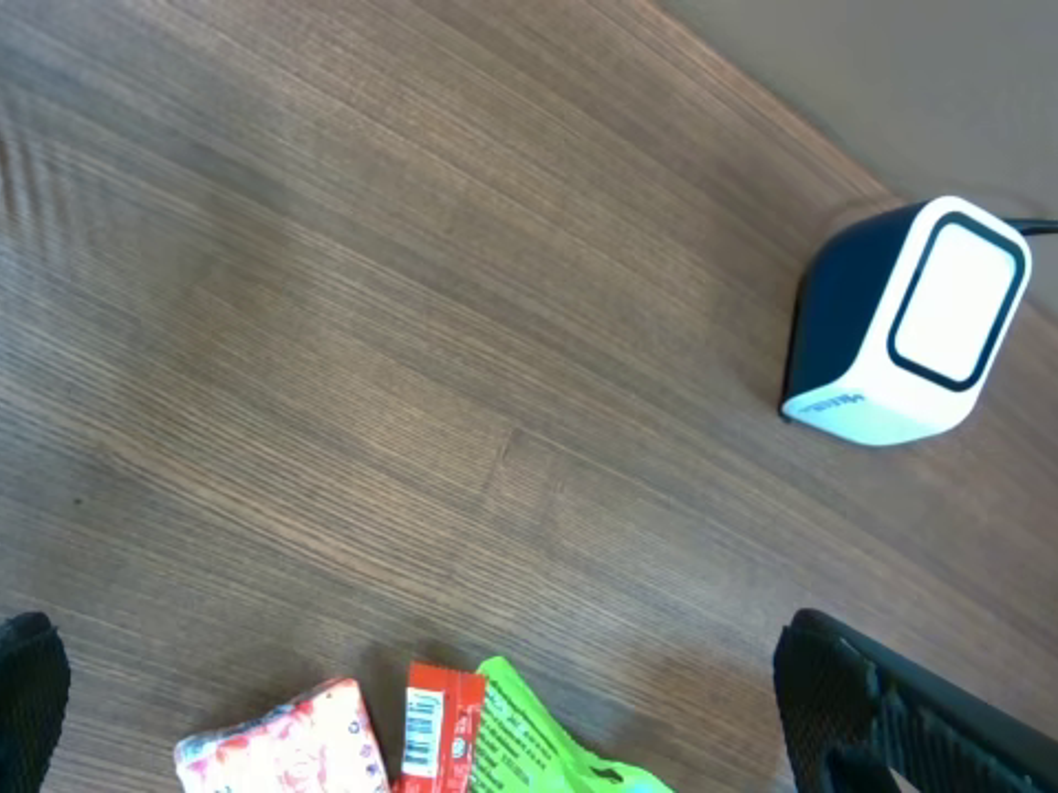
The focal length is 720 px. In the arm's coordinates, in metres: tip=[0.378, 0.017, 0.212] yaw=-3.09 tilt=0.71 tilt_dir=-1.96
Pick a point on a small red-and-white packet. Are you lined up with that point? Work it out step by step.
Small red-and-white packet: at (446, 692)
Spot straight below the gripper: (240, 559)
Error right in the image ≈ 0.086 m
Error up in the image ≈ -0.056 m
Image right, in the arm's axes = (cos(yaw), sin(yaw)) = (cos(-3.09), sin(-3.09)) = (-0.999, -0.052)
Image up, in the arm's axes = (-sin(yaw), cos(yaw)) = (0.052, -0.999)
Move = error right × image right + error up × image up = 0.086 × (-0.999, -0.052) + (-0.056) × (0.052, -0.999) = (-0.089, 0.051) m
Goal = tip + move = (0.378, 0.017) + (-0.089, 0.051) = (0.289, 0.068) m
Length of the move = √((-0.089)² + 0.051²) = 0.103 m
Lined up (within 0.02 m)? 0.103 ≥ 0.02, so no
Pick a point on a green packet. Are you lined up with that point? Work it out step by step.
Green packet: at (527, 758)
Spot straight below the gripper: (240, 559)
Error right in the image ≈ 0.126 m
Error up in the image ≈ -0.086 m
Image right, in the arm's axes = (cos(yaw), sin(yaw)) = (cos(-3.09), sin(-3.09)) = (-0.999, -0.052)
Image up, in the arm's axes = (-sin(yaw), cos(yaw)) = (0.052, -0.999)
Move = error right × image right + error up × image up = 0.126 × (-0.999, -0.052) + (-0.086) × (0.052, -0.999) = (-0.130, 0.079) m
Goal = tip + move = (0.378, 0.017) + (-0.130, 0.079) = (0.248, 0.096) m
Length of the move = √((-0.130)² + 0.079²) = 0.152 m
Lined up (within 0.02 m)? 0.152 ≥ 0.02, so no
